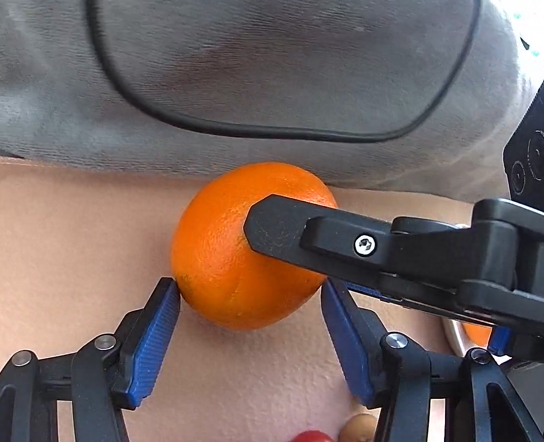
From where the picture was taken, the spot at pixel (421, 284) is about 7.0 centimeters away.
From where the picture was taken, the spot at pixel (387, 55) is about 13.0 centimeters away.
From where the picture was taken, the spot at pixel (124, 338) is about 7.9 centimeters away.
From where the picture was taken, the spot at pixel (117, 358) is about 7.1 centimeters away.
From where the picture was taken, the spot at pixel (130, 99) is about 12.8 centimeters away.
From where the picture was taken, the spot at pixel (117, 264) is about 13.4 centimeters away.
